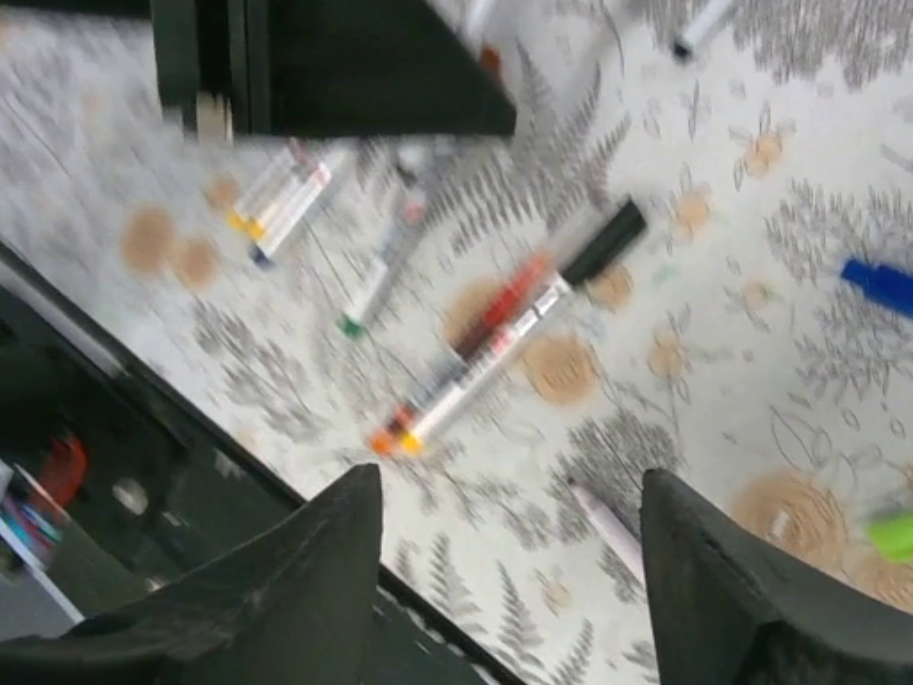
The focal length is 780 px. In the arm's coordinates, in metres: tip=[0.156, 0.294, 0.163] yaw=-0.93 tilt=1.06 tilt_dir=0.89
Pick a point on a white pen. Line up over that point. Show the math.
White pen: pixel (710, 16)
Going straight down, the gripper lands at: (681, 485)
Gap right in the picture: about 0.018 m
Gap up in the picture: about 0.183 m
Picture right, in the arm's axes = (cos(yaw), sin(yaw)) = (cos(-0.93), sin(-0.93)) = (0.598, -0.802)
Picture up, in the arm's axes = (-sin(yaw), cos(yaw)) = (0.802, 0.598)
Move = gap right * picture right + gap up * picture up = 0.018 * (0.598, -0.802) + 0.183 * (0.802, 0.598) = (0.158, 0.095) m
Goal = tip + move = (0.156, 0.294) + (0.158, 0.095) = (0.314, 0.389) m
Distance to move = sqrt(0.158^2 + 0.095^2) = 0.184 m
Lined up before the move (within 0.02 m)? 0.184 >= 0.02, so no
